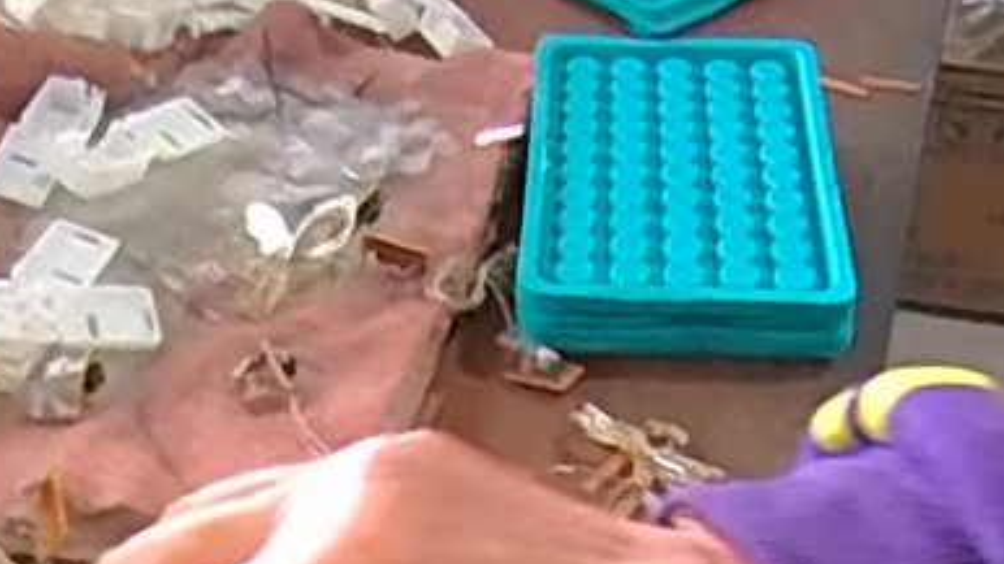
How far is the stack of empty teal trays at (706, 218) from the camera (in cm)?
47.9
